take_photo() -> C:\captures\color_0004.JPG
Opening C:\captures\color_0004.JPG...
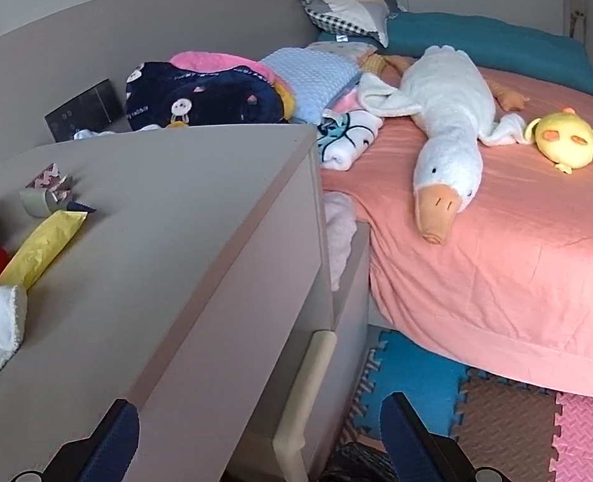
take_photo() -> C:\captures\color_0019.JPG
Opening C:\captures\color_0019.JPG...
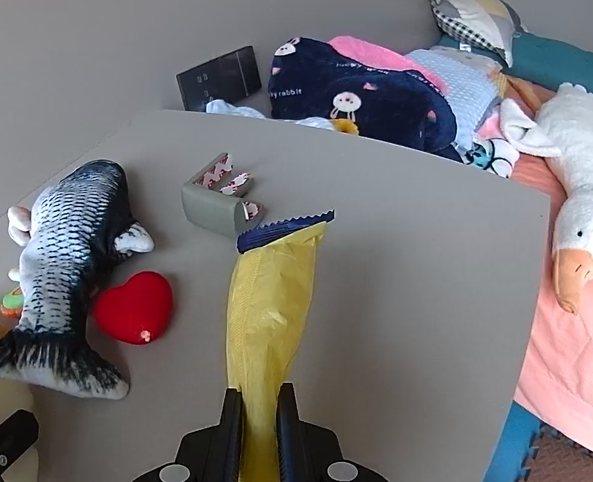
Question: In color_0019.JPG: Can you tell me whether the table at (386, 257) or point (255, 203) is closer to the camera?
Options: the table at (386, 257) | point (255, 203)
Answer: the table at (386, 257)

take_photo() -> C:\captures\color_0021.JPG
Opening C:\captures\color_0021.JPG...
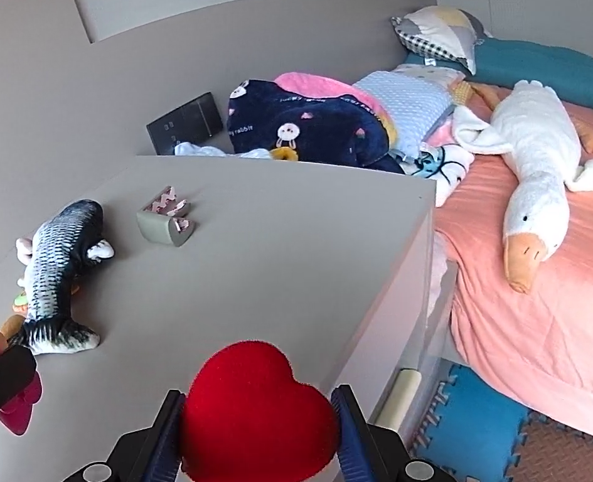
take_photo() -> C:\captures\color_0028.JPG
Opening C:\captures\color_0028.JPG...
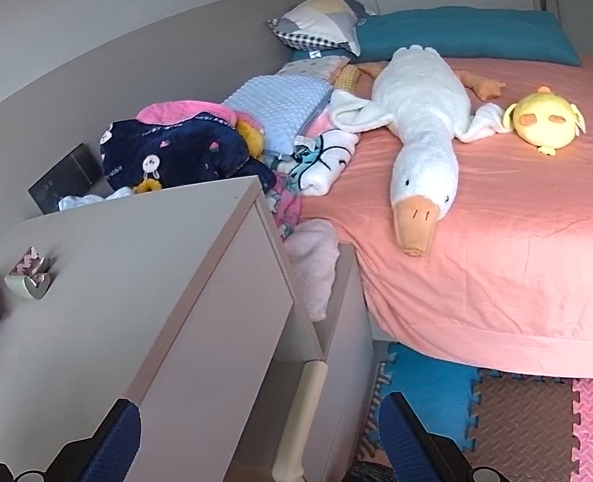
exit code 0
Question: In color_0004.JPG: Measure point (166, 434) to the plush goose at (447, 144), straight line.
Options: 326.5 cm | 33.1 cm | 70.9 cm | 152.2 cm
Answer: 70.9 cm

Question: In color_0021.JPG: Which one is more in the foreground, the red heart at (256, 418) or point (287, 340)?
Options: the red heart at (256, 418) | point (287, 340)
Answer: the red heart at (256, 418)

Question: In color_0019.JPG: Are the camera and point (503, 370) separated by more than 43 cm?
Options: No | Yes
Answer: No

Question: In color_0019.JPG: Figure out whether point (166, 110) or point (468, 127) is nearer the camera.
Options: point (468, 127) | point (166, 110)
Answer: point (166, 110)

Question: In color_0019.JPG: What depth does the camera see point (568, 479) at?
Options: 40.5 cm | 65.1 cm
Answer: 65.1 cm

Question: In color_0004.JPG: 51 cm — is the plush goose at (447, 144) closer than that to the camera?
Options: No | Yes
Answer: No

